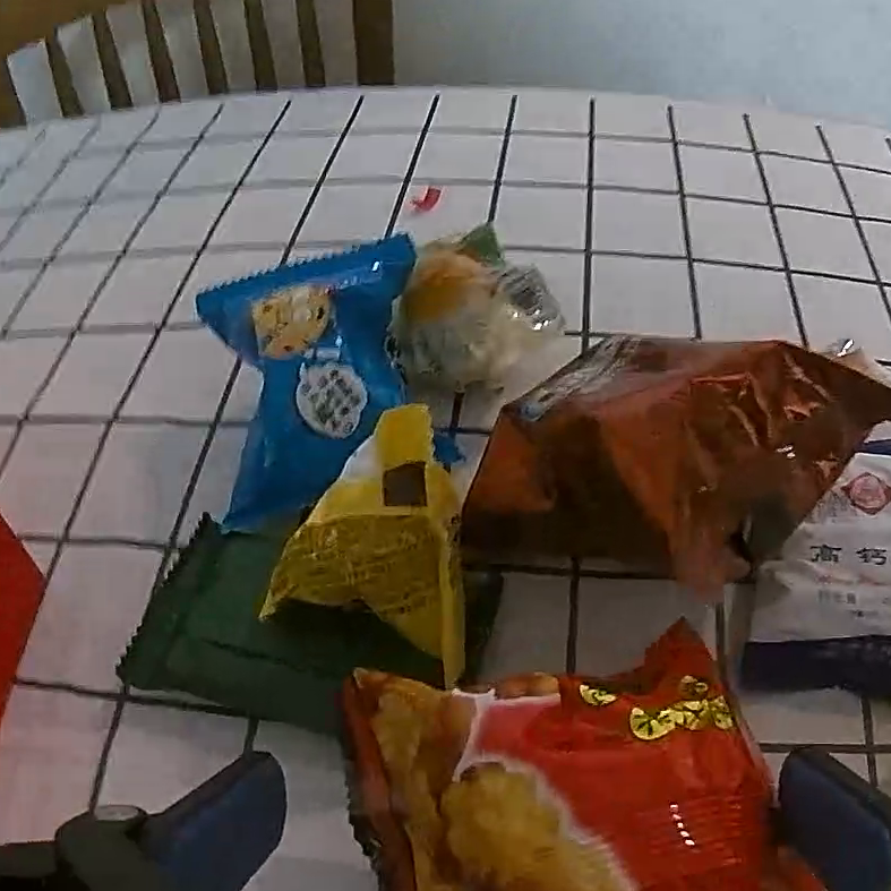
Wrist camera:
<question>If the small brown sweet at pixel 670,456 is the target, which direction of camera turn would correct the aim, left or right?</question>
<answer>Right.</answer>
<question>Which side should I shove the small brown sweet at pixel 670,456 from, right or left, so it slides out of the frame across the more distant side edge?</question>
<answer>Right.</answer>
